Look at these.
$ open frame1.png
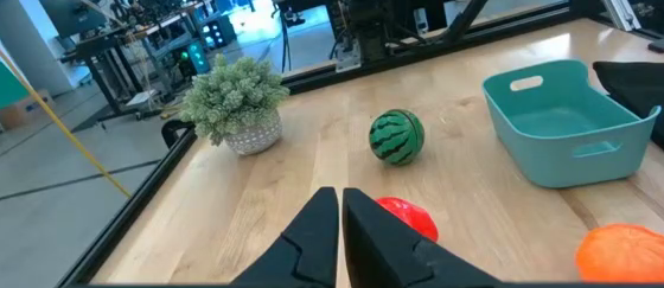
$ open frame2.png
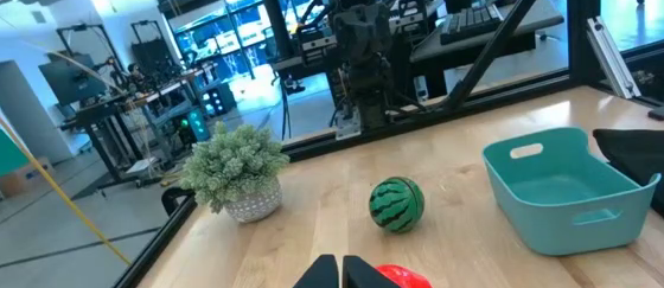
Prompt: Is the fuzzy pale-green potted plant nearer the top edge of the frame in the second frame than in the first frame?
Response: No.

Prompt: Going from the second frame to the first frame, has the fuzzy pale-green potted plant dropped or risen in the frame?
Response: Risen.

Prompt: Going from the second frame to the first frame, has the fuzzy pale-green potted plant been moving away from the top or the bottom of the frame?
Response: The bottom.

